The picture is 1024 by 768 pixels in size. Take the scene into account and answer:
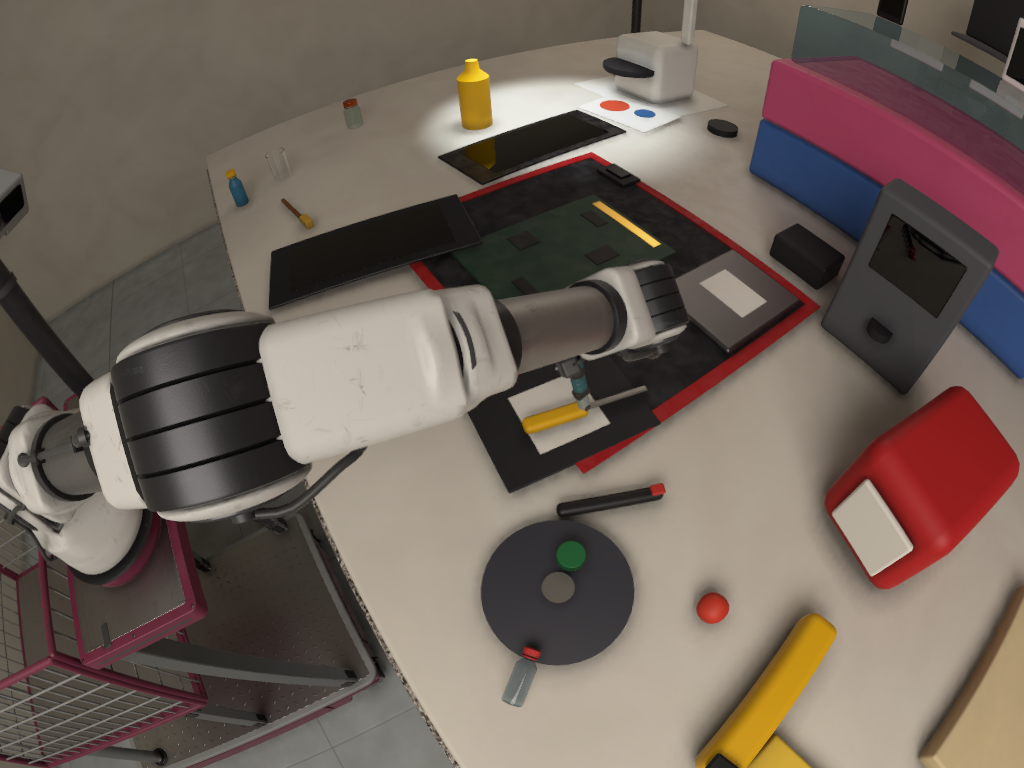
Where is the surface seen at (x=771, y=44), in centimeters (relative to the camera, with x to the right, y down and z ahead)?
(161.4, -211.2, 242.1)

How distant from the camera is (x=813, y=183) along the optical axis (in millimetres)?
1056

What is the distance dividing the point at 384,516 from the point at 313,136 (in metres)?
1.41

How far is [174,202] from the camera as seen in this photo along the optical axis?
93.78 inches

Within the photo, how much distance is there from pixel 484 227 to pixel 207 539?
4.322 feet

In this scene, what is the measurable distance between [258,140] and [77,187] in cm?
149.6

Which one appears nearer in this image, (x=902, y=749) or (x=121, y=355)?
(x=121, y=355)

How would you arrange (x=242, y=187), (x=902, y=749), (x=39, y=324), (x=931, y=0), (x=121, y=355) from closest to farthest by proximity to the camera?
(x=121, y=355) → (x=902, y=749) → (x=39, y=324) → (x=242, y=187) → (x=931, y=0)

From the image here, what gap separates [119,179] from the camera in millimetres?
2079

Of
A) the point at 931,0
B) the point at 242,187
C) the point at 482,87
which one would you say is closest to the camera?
the point at 242,187

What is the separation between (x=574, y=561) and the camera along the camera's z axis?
1.957ft

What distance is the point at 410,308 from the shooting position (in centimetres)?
26.2

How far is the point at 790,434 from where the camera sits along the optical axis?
2.378 ft

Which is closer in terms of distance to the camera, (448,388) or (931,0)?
(448,388)

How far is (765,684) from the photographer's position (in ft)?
1.54

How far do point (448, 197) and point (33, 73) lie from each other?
2.47 m

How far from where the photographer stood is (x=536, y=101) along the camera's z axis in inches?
61.18

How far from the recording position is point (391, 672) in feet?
3.90

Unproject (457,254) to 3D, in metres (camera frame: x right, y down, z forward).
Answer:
(-0.110, -0.260, 1.007)

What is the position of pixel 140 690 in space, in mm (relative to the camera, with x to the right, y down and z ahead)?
(-573, 473, 545)

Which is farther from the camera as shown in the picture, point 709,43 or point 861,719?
point 709,43

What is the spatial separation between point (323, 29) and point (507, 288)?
7.913ft

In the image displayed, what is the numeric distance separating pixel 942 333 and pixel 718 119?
109.7cm
